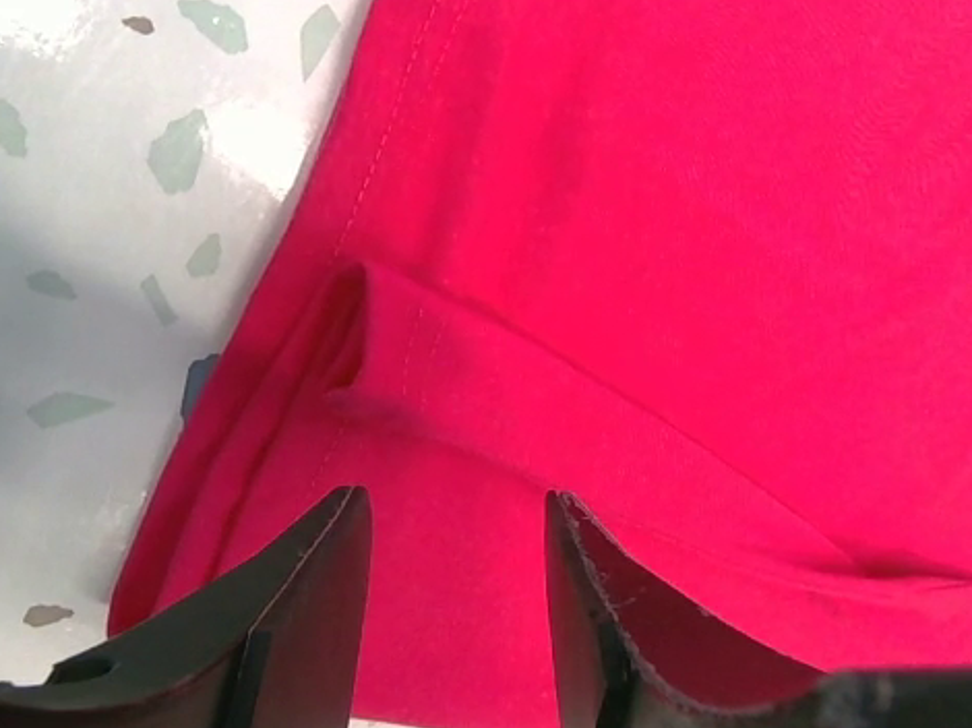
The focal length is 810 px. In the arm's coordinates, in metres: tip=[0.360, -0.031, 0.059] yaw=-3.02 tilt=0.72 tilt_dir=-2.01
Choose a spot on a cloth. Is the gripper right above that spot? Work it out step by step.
Cloth: pixel (722, 220)
Going straight down, the gripper lands at: (374, 430)
Error right in the picture ≈ 0.100 m
Error up in the picture ≈ 0.047 m
Picture right, in the arm's axes = (cos(yaw), sin(yaw)) = (cos(-3.02), sin(-3.02)) = (-0.993, -0.121)
Picture up, in the arm's axes = (-sin(yaw), cos(yaw)) = (0.121, -0.993)
Move = error right × picture right + error up × picture up = 0.100 × (-0.993, -0.121) + 0.047 × (0.121, -0.993) = (-0.094, -0.059) m
New position = tip + move = (0.360, -0.031) + (-0.094, -0.059) = (0.266, -0.090) m
Distance to move = √((-0.094)² + (-0.059)²) = 0.111 m
Lined up (within 0.02 m)? 0.111 ≥ 0.02, so no
